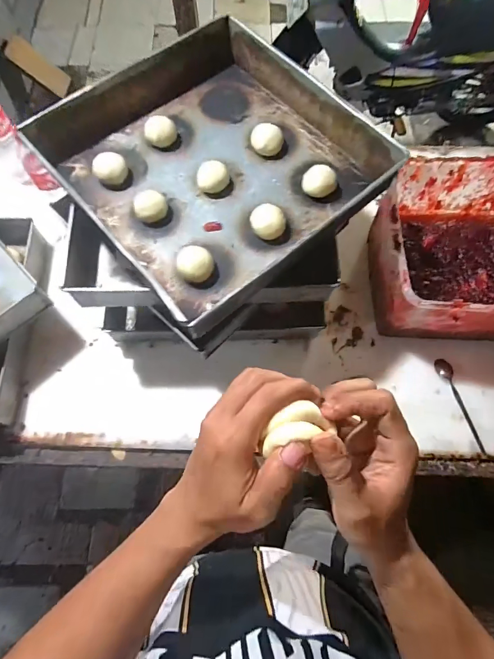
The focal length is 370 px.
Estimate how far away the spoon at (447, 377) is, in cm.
67.4
